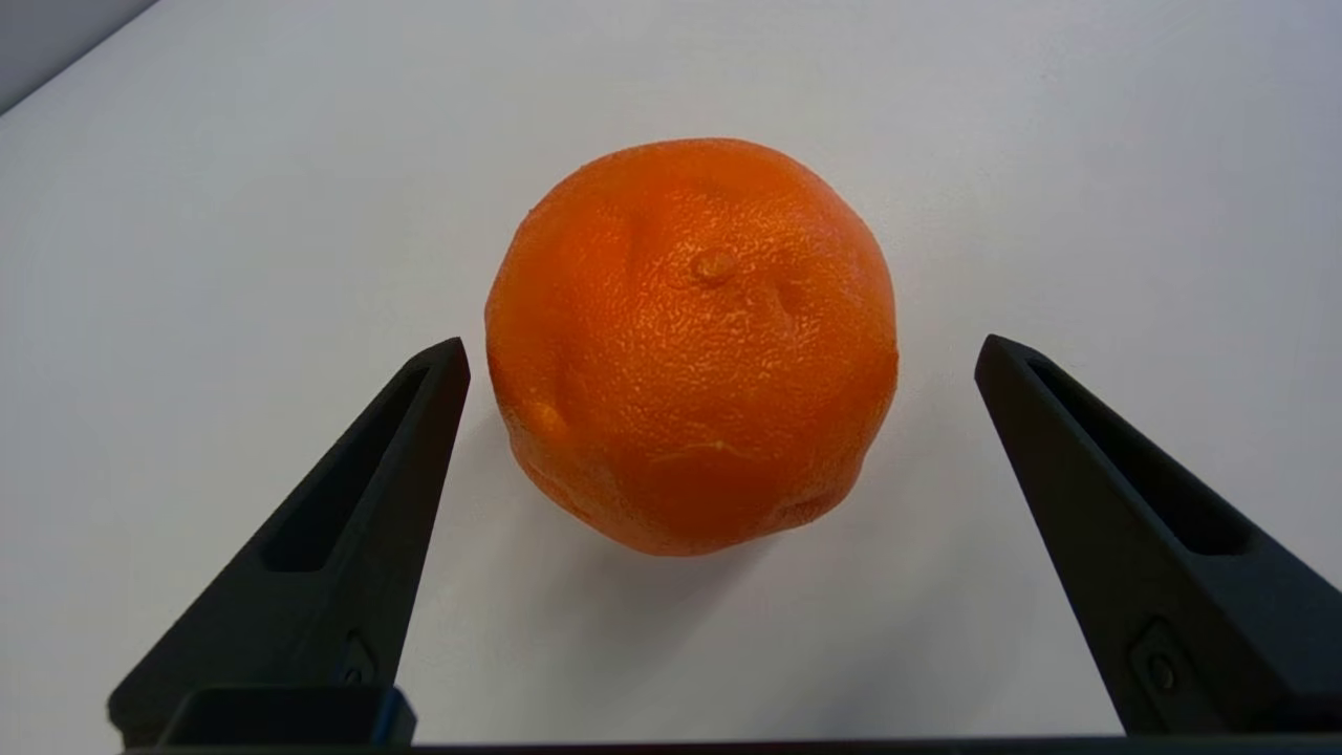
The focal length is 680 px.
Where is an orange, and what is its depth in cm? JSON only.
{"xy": [693, 345], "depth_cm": 9.5}
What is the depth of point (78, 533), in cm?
16.0
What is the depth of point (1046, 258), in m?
0.183
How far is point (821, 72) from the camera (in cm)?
19.2
